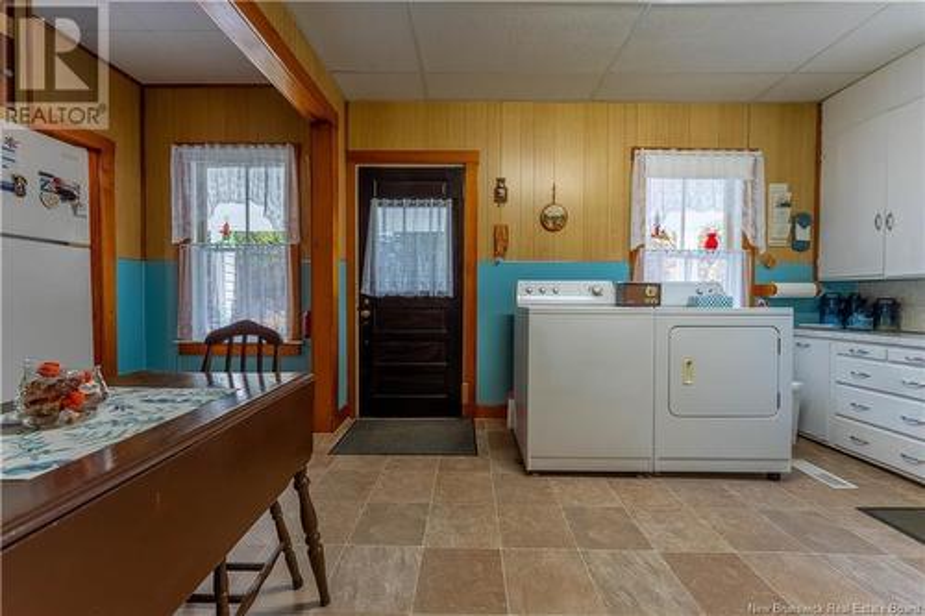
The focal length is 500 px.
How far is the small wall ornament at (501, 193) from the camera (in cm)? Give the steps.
Edge pixels: (500, 176), (500, 205)
Physical size ≈ 24.0 cm
Size in the image = 205 - 176 = 29 px
Distance = focal length · physical size / size in the image = 500 · 24.0 / 29 = 413.8 cm
